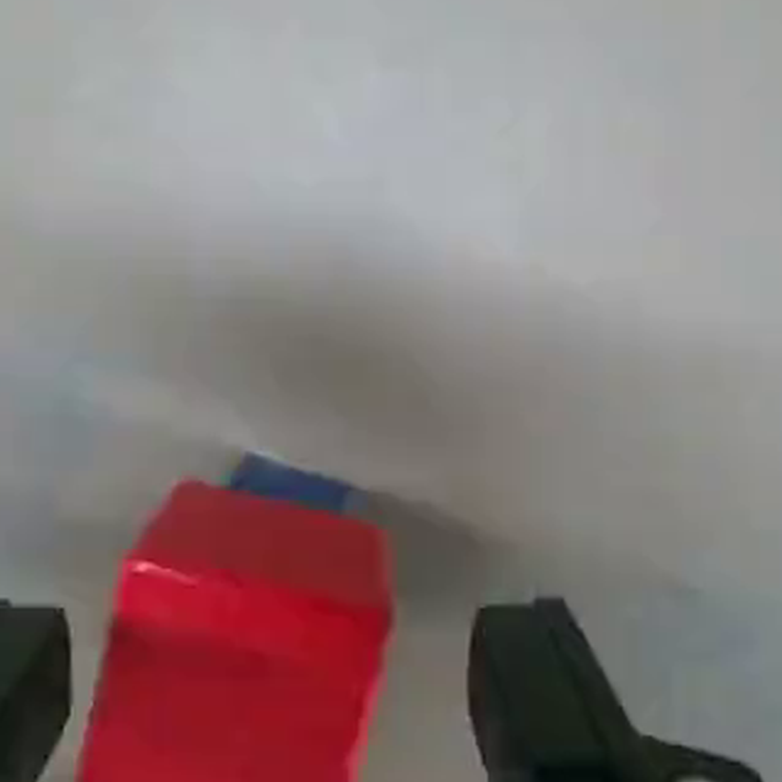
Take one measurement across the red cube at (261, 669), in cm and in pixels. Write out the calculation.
Actual size ≈ 4.6 cm
Endpoints: (110, 635), (373, 694)
Size in pixels = √((373 - 110)² + (694 - 635)²) = 270 px
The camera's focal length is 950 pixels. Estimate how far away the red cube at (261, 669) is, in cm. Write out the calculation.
Depth = focal length × actual size / size in pixels = 950 × 4.6 / 270 = 16.2 cm
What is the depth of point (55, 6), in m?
0.257
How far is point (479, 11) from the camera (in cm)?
25.4
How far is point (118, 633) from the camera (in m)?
0.162
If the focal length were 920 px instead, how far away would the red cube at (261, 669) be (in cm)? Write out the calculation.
Depth = focal length × actual size / size in pixels = 920 × 4.6 / 270 = 15.7 cm
